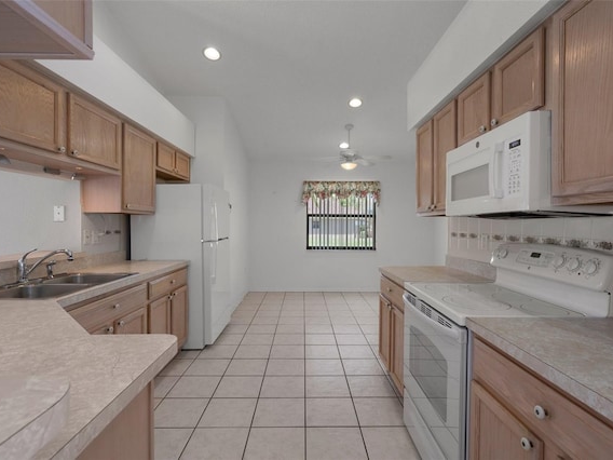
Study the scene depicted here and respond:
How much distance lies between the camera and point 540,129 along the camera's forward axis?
1.25 meters

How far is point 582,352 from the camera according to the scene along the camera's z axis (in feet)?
2.97

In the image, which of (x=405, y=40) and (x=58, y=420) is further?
(x=405, y=40)

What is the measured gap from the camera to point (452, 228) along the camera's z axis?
105 inches

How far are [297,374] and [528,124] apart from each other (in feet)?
7.76

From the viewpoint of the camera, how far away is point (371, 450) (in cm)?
176

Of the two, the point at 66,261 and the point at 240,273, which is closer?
the point at 66,261

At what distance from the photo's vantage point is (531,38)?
4.46 ft

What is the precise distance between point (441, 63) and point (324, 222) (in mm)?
4016

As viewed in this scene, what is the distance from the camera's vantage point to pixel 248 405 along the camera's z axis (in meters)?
2.19

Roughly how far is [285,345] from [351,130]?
3.14 metres

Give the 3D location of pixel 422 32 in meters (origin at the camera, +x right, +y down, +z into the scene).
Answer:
(1.04, -1.75, 2.77)

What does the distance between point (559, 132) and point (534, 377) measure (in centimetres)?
92

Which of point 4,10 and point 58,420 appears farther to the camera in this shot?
point 4,10

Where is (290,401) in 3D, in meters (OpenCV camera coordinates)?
(-0.11, 1.22, 2.24)

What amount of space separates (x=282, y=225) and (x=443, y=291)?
4396mm

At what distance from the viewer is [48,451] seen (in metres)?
0.48

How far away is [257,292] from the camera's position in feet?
19.2

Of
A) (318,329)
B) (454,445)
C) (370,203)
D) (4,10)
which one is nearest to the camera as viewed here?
(4,10)

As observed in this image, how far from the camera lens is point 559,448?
0.80 metres

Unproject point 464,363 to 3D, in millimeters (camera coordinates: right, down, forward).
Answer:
(636, 535, 1248)

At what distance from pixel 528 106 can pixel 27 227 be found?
294 cm

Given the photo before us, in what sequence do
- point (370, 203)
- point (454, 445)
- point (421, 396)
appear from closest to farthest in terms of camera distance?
point (454, 445) < point (421, 396) < point (370, 203)
